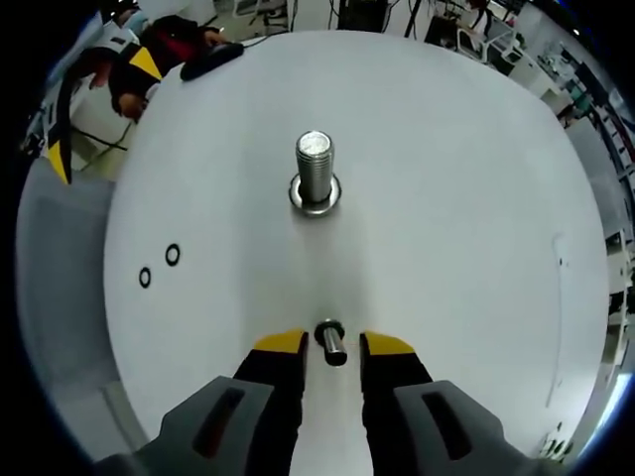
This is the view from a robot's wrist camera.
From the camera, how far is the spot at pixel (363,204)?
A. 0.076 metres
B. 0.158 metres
B. 0.158 metres
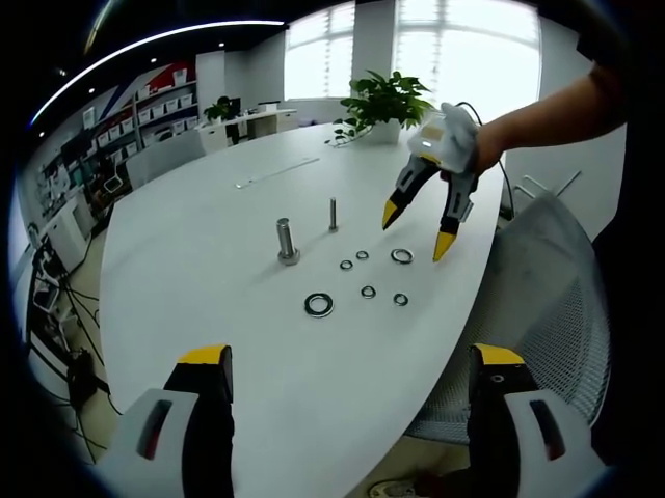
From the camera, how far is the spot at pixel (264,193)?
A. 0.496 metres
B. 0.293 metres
A. 0.496 metres
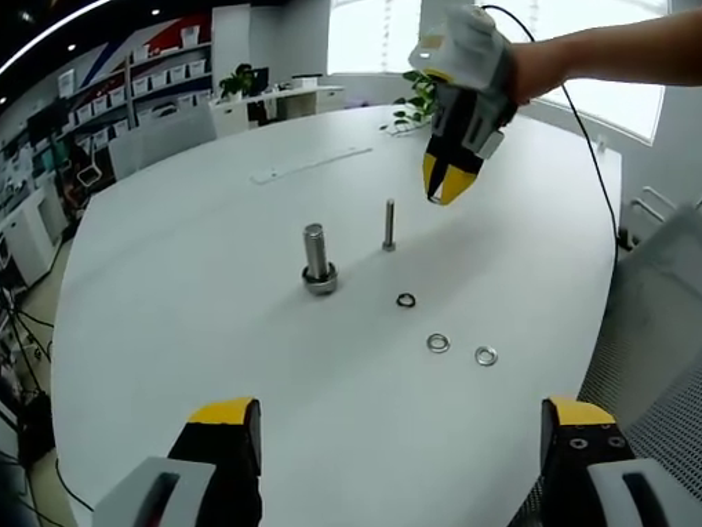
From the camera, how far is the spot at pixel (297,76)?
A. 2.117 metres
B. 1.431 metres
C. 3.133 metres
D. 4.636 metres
C. 3.133 metres
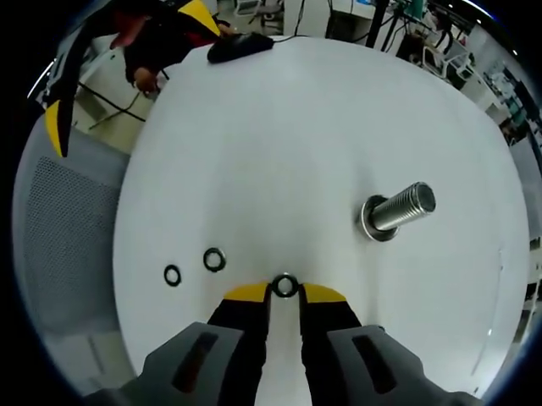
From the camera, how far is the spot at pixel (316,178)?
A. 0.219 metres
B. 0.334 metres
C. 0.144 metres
C. 0.144 metres
